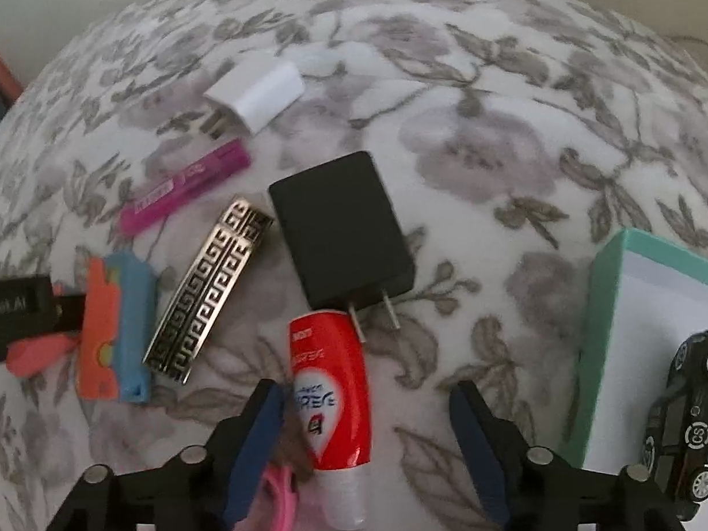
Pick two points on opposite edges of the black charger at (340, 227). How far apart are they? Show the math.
True size ≈ 5.5 cm
Edge pixels: (317, 166), (370, 305)
Apparent size = √((370 − 317)² + (305 − 166)²) = 149 px
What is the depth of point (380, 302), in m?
0.138
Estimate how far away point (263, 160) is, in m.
0.170
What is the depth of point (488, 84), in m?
0.172
